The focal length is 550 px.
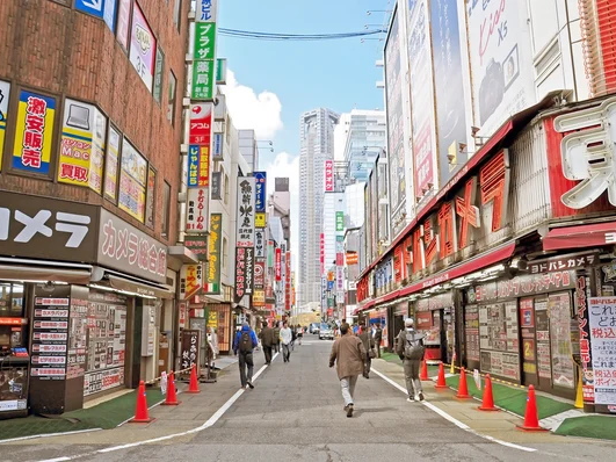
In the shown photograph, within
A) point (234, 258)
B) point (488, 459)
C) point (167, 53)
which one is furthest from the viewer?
point (234, 258)

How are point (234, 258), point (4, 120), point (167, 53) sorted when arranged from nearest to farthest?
point (4, 120)
point (167, 53)
point (234, 258)

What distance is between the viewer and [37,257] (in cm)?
993

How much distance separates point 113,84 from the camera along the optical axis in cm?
1194

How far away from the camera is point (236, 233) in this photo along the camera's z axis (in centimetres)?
3624

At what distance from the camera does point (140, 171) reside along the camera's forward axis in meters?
14.5

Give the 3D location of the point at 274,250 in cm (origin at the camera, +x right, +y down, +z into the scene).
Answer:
(-454, 257, 7356)

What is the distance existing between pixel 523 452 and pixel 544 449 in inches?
15.7

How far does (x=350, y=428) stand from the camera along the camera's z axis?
9333 mm

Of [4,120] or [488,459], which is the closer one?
[488,459]

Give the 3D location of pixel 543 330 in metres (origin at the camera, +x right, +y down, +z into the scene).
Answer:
(5.75, 2.42, 13.46)

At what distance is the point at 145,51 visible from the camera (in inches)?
575

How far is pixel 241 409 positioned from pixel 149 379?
192 inches

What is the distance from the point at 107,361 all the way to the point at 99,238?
4116 millimetres

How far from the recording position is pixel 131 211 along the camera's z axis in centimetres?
1370

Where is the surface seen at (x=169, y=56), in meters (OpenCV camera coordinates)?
(-4.38, -5.54, 17.29)

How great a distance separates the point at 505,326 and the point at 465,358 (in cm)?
408

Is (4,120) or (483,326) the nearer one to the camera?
(4,120)

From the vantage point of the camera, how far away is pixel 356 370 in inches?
436

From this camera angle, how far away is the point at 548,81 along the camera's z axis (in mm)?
13022

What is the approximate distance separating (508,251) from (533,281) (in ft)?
10.6

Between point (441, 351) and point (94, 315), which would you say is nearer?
point (94, 315)

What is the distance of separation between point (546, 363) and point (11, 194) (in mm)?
12149
